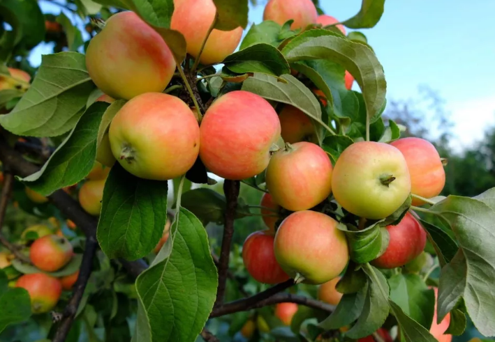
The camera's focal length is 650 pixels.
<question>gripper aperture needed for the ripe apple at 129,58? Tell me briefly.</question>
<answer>Close to 5.3 cm.</answer>
